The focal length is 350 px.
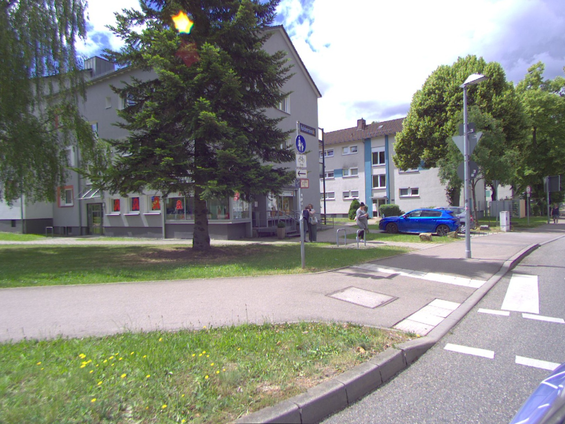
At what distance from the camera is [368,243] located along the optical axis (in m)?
14.7

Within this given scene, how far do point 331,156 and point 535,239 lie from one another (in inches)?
1162

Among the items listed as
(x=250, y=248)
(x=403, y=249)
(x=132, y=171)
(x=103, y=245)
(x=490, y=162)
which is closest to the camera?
(x=132, y=171)

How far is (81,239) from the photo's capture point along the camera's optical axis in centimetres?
1973

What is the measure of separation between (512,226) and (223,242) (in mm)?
18878

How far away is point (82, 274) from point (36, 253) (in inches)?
294

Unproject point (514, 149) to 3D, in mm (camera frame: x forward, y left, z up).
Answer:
(23743, -15383, 4021)

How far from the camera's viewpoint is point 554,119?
42851mm

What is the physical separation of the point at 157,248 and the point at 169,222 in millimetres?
5575

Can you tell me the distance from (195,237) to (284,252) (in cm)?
327

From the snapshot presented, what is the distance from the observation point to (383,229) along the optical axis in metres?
21.6

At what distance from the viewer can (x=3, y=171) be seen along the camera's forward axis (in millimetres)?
11599

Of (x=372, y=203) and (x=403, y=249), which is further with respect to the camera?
(x=372, y=203)

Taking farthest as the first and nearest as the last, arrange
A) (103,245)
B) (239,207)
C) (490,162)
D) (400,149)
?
(400,149) > (490,162) > (239,207) > (103,245)

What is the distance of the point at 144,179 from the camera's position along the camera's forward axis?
10.6 meters

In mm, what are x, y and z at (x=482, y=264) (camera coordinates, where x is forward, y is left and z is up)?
(9366, -5223, -1330)

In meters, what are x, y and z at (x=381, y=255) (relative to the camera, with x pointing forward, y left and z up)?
(10.45, -2.92, -1.24)

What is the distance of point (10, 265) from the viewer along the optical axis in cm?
962

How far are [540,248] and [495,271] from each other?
7.06 meters

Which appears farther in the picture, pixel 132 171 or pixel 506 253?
pixel 506 253

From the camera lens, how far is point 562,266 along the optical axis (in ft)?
30.8

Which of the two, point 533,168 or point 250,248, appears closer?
point 250,248

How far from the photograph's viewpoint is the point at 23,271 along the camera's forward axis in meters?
7.91
